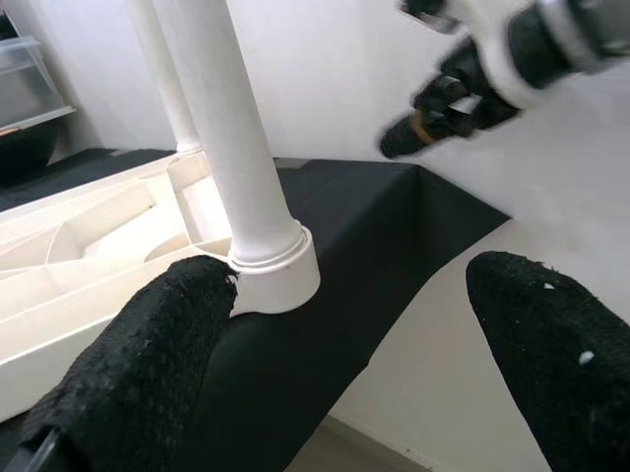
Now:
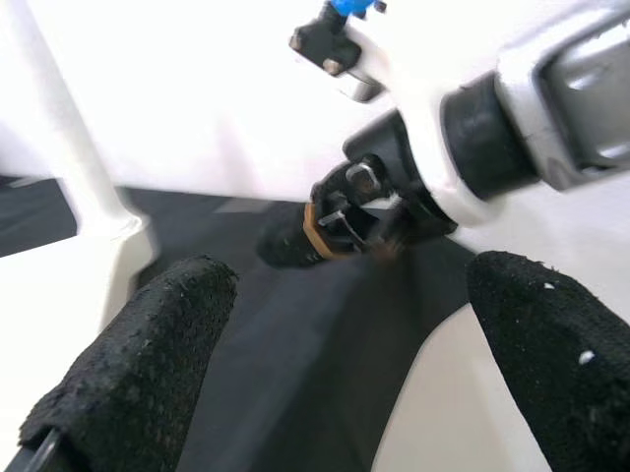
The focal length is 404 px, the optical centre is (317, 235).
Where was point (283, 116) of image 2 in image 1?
[329, 83]
